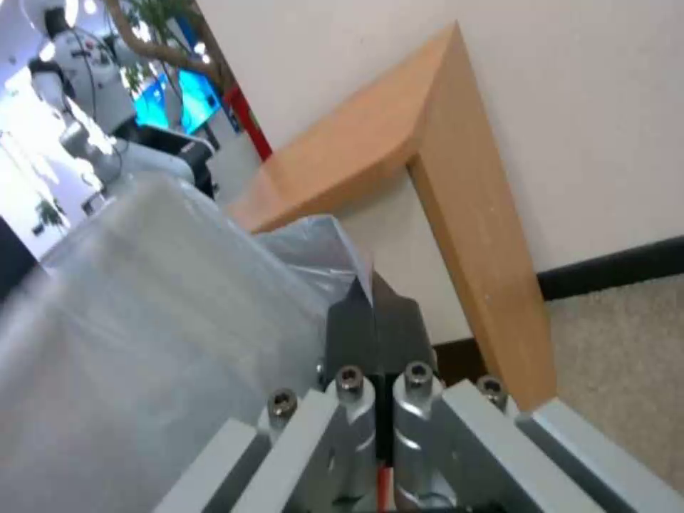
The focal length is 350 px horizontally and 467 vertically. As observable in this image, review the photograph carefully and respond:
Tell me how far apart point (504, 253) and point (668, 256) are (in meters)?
0.362

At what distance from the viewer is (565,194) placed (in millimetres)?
589

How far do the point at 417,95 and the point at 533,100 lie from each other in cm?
30.2

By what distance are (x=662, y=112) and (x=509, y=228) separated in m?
0.241

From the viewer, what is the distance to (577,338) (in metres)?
0.613

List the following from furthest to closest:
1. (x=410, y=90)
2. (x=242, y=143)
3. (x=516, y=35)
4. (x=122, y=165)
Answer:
(x=122, y=165) → (x=242, y=143) → (x=516, y=35) → (x=410, y=90)

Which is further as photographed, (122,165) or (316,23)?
(122,165)

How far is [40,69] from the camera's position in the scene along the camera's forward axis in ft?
4.980

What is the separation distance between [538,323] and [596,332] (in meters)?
0.132

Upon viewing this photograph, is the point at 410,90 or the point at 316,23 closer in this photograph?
the point at 410,90

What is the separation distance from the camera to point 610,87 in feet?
1.627

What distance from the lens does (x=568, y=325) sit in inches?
25.11

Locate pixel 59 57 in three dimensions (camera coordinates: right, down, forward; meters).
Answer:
(-1.317, -0.693, 1.588)

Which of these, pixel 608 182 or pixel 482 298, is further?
pixel 608 182

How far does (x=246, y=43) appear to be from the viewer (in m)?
0.657

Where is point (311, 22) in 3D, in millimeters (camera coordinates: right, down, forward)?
(-57, -303, 597)

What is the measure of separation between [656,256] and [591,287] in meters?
0.101

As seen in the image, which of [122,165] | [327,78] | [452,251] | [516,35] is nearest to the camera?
[452,251]

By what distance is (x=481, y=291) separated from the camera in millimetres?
340

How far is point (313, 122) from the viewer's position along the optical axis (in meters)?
0.688

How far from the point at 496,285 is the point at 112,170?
1825 millimetres

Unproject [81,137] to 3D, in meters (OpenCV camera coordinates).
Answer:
(-1.130, -0.385, 1.477)

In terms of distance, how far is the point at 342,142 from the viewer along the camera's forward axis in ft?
1.320
